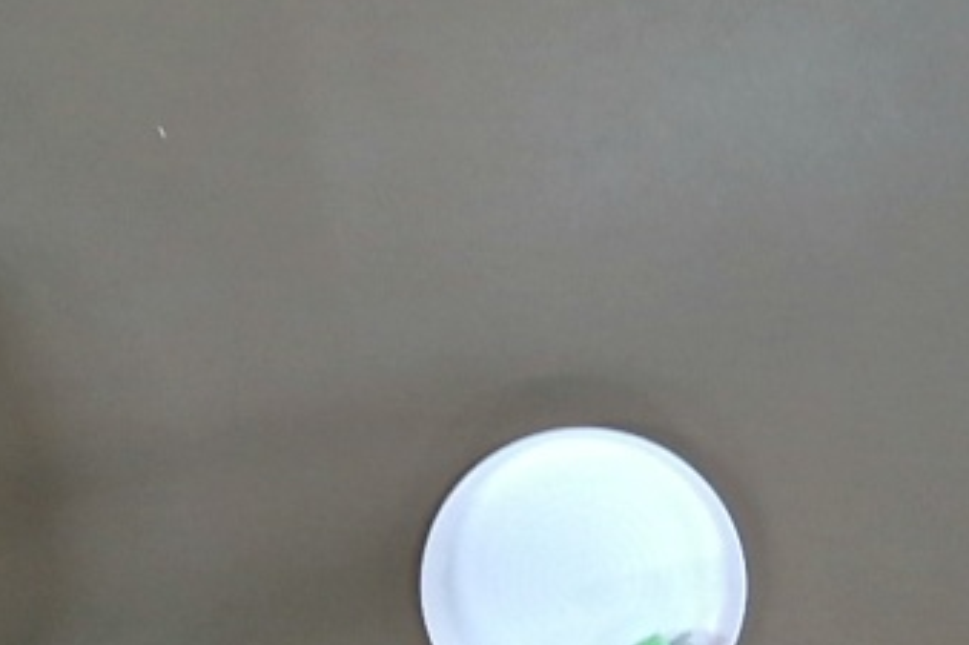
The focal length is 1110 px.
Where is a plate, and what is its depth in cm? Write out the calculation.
Pixel: (580, 543)
Edges: (422, 586), (746, 586)
Size in the image = 746 − 422 = 324 px
Real size ≈ 18.4 cm
Depth = focal length × real size ÷ size in the image = 1110 × 18.4 ÷ 324 = 63.0 cm
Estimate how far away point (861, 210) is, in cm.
61.8
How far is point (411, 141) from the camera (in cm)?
61.9
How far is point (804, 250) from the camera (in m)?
0.621
